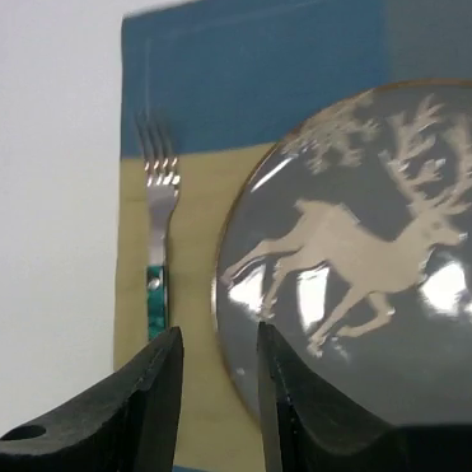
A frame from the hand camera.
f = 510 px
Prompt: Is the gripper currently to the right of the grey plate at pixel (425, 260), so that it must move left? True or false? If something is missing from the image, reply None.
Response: false

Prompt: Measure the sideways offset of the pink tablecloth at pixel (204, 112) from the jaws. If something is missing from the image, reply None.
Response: None

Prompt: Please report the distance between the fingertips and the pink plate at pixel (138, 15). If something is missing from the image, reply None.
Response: None

